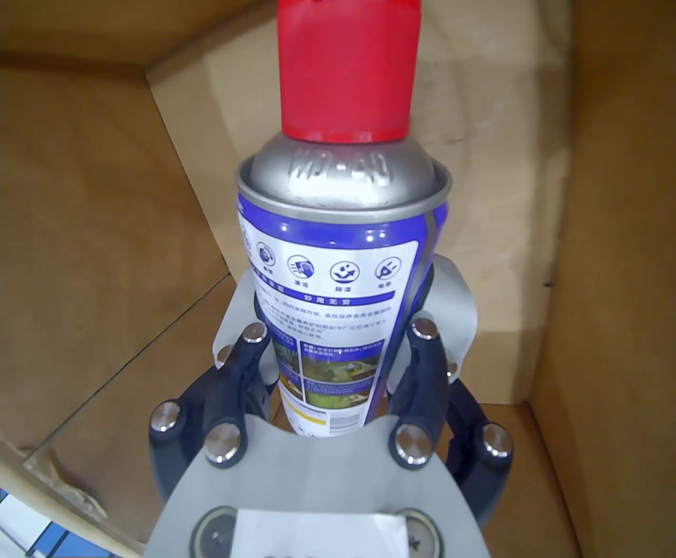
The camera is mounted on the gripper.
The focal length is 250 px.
camera-to-surface at (x=544, y=59) distance (centimeters) = 10.0
nearer of the can at (x=339, y=255) and the surface at (x=443, y=128) = can at (x=339, y=255)
viewer distance to the surface at (x=122, y=228) (centimeters) = 12.8
range to the surface at (x=197, y=373) (centimeters) = 16.2
